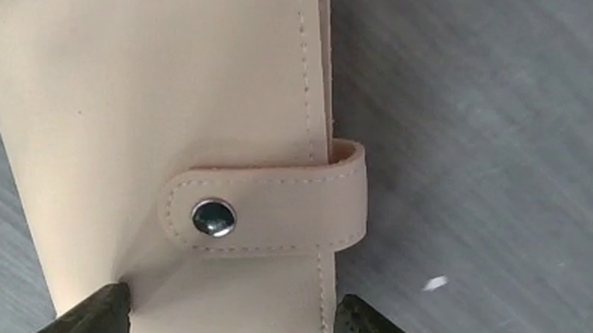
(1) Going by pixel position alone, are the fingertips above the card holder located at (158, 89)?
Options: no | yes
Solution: no
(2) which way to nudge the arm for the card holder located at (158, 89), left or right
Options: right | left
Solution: left
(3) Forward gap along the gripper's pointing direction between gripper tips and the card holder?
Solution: 0.016 m
